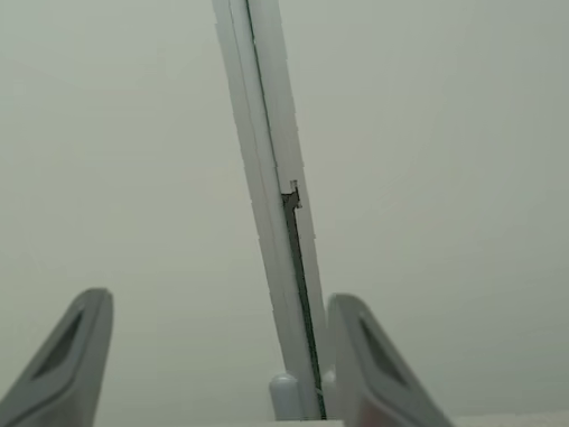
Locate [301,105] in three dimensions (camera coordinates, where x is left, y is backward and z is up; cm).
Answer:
(-1.7, -61.3, 11.5)

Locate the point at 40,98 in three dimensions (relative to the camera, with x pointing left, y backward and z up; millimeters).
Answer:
(294, -651, 140)

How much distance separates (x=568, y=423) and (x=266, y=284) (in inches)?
14.49

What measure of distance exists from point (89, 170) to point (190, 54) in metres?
0.192

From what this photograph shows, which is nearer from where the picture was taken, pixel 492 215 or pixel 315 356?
pixel 492 215

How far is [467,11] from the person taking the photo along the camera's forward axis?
1.856ft

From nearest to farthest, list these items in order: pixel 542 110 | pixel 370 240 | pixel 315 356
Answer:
pixel 542 110 → pixel 370 240 → pixel 315 356

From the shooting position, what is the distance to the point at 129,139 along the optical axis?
0.651 meters

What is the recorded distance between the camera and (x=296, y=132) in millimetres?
622

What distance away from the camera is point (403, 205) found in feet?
2.062

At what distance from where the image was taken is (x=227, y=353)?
0.716m

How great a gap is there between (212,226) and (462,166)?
0.946ft

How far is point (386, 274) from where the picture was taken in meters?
0.654

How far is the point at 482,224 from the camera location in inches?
24.46

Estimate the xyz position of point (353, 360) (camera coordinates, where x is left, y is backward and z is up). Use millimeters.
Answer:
(-11, -88, -24)

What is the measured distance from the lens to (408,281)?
2.140 feet

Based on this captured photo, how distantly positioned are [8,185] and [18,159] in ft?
0.132

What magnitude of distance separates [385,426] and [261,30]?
0.570 metres

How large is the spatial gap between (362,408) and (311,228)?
57.1 cm

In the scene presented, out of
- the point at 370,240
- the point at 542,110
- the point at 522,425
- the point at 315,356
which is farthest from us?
the point at 315,356

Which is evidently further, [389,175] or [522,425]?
[389,175]

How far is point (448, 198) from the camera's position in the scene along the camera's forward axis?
0.619 meters

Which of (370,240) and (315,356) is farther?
(315,356)
